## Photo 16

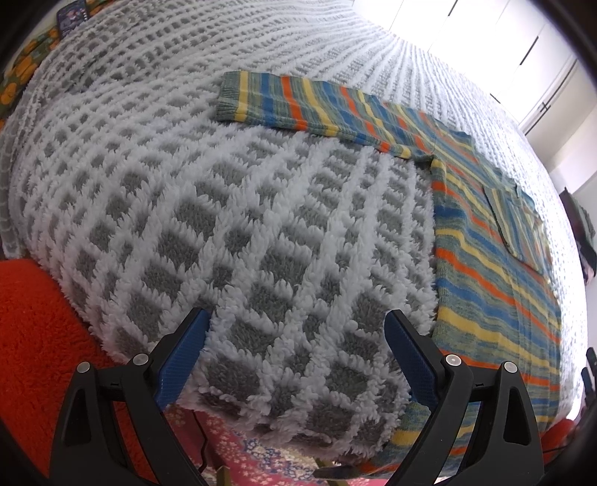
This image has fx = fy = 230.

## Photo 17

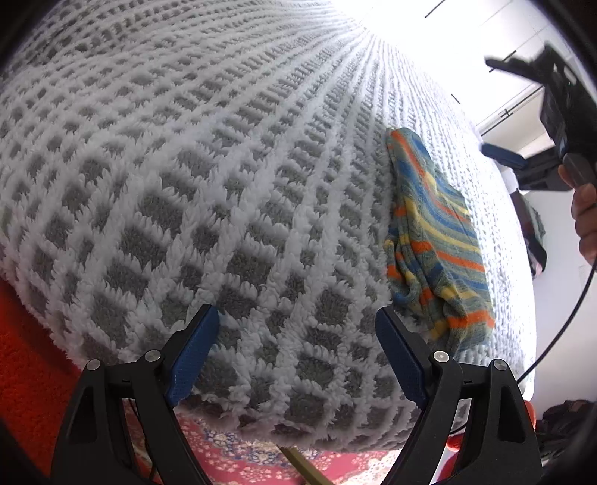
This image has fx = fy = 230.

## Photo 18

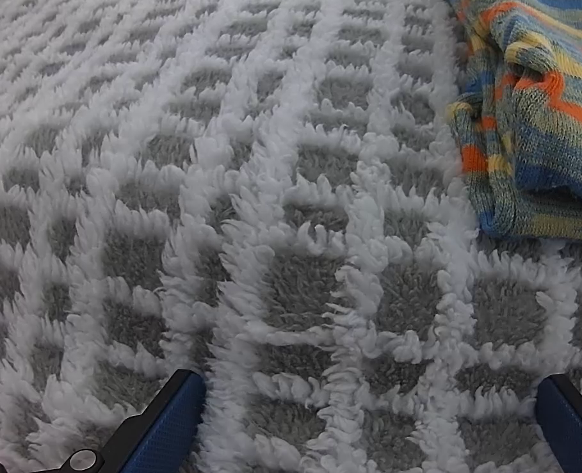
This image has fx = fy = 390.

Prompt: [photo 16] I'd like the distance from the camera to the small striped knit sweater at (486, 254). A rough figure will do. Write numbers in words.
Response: Seventeen centimetres.

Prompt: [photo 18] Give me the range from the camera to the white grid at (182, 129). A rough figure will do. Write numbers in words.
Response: Thirteen centimetres.

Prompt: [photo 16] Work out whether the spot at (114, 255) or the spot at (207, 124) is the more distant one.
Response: The spot at (207, 124).

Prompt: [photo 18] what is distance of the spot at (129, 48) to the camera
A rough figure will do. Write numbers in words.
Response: Seventeen centimetres.

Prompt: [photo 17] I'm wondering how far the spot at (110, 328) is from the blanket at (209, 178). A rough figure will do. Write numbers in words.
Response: Ten centimetres.

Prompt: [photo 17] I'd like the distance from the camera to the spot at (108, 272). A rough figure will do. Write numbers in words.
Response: Nine centimetres.

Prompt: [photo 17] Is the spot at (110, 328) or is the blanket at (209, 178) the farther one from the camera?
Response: The blanket at (209, 178).

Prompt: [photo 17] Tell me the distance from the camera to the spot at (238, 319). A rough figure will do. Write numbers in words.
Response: Eleven centimetres.

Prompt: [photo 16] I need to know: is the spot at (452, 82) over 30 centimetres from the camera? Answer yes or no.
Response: Yes.

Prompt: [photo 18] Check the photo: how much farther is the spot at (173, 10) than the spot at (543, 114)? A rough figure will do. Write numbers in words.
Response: Ten centimetres.

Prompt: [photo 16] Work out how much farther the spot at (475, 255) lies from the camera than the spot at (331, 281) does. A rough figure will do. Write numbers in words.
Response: Four centimetres.

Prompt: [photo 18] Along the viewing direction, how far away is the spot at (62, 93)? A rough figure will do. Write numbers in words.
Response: Sixteen centimetres.

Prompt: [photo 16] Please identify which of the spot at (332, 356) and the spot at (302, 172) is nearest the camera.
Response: The spot at (332, 356).

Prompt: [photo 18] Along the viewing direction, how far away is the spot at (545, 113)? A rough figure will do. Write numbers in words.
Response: Nine centimetres.

